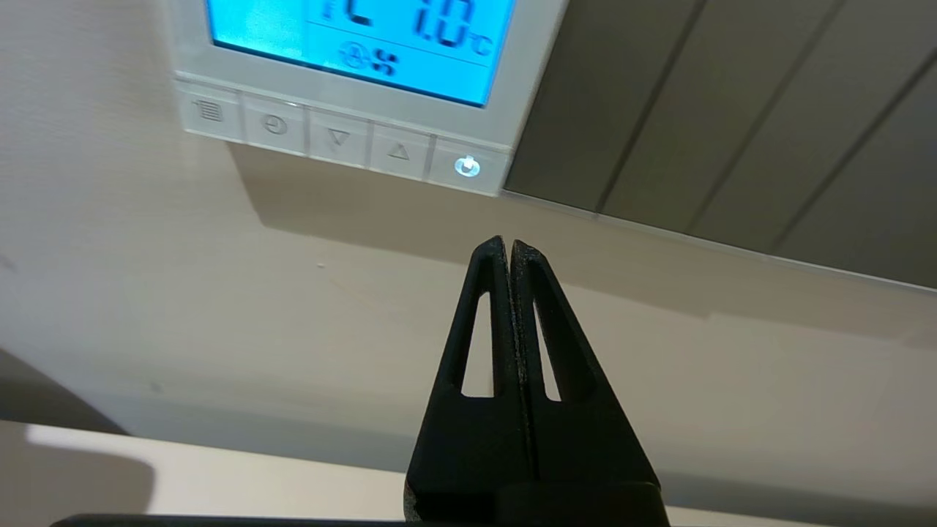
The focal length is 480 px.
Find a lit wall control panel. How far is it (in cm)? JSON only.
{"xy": [533, 72], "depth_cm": 11.0}
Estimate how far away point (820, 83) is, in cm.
11.1
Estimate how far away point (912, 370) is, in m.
0.213
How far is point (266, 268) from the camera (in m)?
0.182
